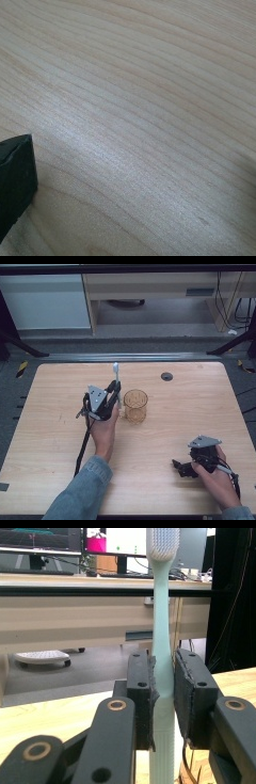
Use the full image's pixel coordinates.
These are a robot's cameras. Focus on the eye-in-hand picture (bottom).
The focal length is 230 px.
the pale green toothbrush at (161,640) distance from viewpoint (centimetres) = 12
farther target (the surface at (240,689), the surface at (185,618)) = surface at (185,618)
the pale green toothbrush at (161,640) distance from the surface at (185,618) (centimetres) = 165
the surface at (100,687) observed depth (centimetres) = 175
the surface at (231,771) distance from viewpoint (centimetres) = 7
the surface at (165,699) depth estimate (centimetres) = 11
